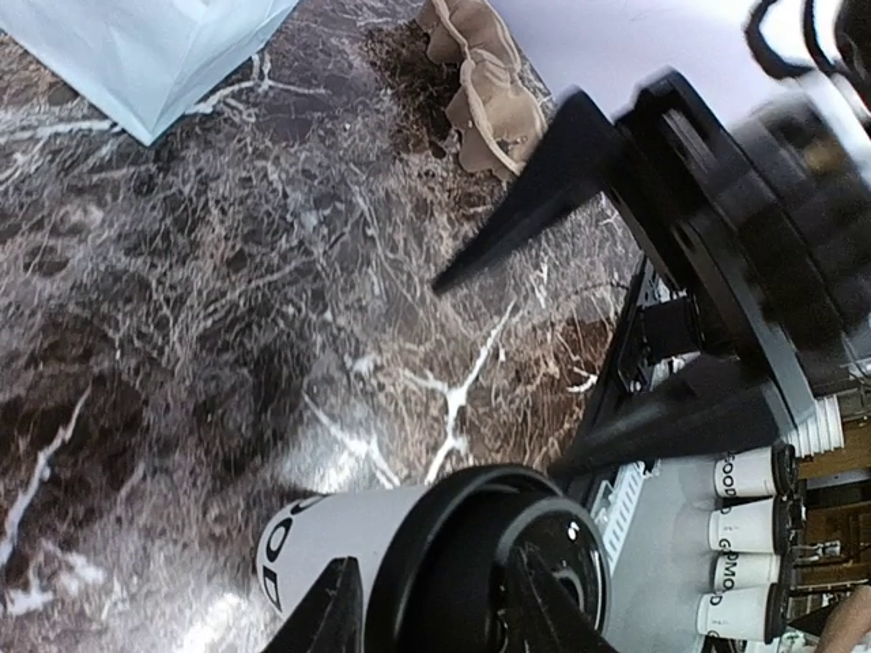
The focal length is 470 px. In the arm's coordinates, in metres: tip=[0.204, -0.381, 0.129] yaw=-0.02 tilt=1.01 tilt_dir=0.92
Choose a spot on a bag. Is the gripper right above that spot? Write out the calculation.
Bag: at (143, 57)
Spot straight below the gripper: (421, 573)
Offset right in the picture ≈ -0.087 m
Offset up in the picture ≈ 0.166 m
Picture right, in the arm's axes = (cos(yaw), sin(yaw)) = (cos(-0.02), sin(-0.02)) = (1.000, -0.020)
Picture up, in the arm's axes = (-sin(yaw), cos(yaw)) = (0.020, 1.000)
Move = offset right · picture right + offset up · picture up = -0.087 · (1.000, -0.020) + 0.166 · (0.020, 1.000) = (-0.084, 0.168) m
New position = tip + move = (0.204, -0.381) + (-0.084, 0.168) = (0.120, -0.213) m
Distance to move = √((-0.084)² + 0.168²) = 0.188 m
Lined up (within 0.02 m)? 0.188 ≥ 0.02, so no
